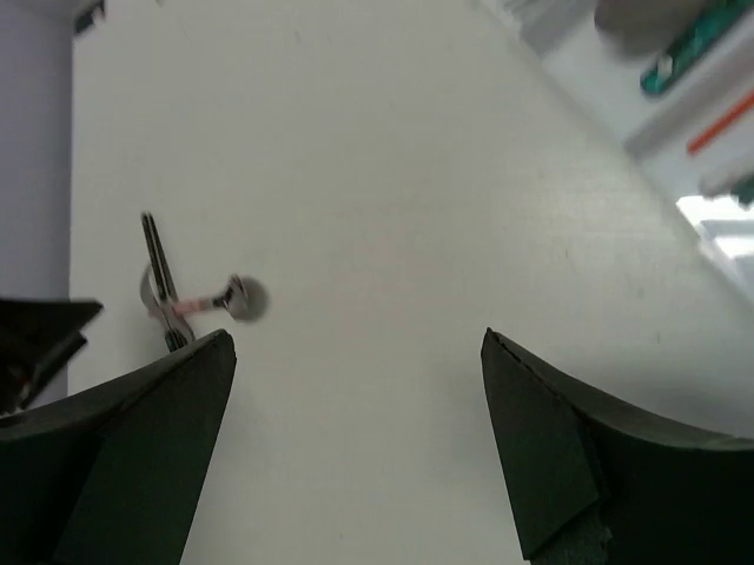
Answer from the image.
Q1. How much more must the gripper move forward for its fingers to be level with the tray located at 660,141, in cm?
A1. 11.0

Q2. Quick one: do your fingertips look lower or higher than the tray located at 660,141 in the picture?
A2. lower

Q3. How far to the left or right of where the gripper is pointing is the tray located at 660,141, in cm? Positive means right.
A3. 13.9

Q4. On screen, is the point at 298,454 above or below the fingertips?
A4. below

